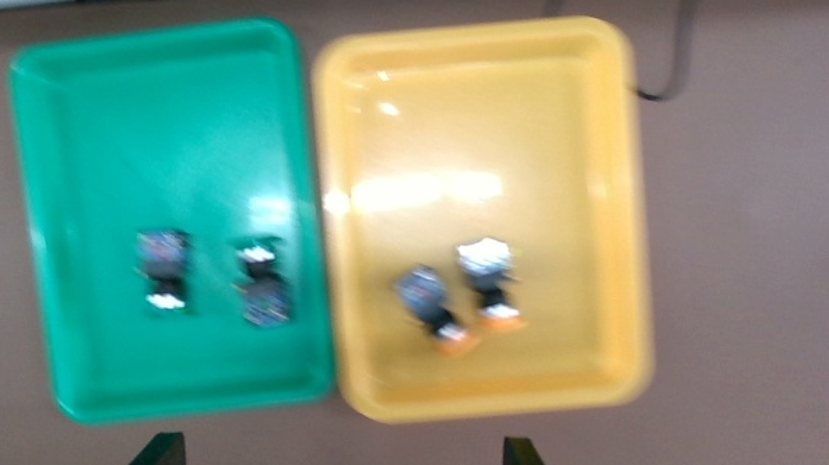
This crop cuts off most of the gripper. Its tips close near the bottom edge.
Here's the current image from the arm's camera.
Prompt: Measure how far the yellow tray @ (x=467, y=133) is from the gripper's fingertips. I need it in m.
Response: 0.371

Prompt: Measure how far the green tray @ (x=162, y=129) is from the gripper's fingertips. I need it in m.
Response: 0.414

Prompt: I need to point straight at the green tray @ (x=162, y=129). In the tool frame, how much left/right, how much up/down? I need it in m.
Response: 0.187 to the left, then 0.134 up

